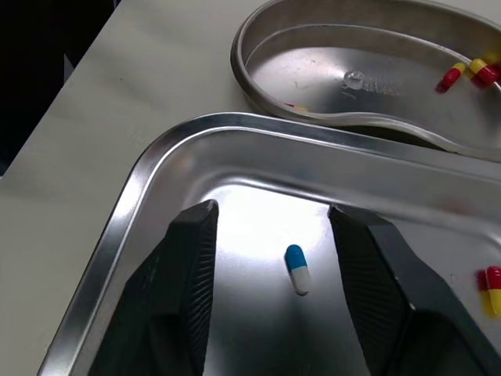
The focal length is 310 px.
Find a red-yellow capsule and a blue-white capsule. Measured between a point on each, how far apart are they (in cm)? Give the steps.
Red-yellow capsule: at (482, 70), depth ≈ 19.7 cm
Blue-white capsule: at (294, 256), depth ≈ 13.5 cm
Difference across the image ≈ 17.1 cm
Depth difference = 19.7 - 13.5 = 6.2 cm
Distance = sqrt(difference across the image^2 + depth difference^2) = sqrt(17.1^2 + 6.2^2) = 18.2 cm
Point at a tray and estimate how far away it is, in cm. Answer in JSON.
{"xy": [274, 191], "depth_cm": 15.2}
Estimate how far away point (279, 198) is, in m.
0.15
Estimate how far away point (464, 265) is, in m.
0.14
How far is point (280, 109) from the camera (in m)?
0.15
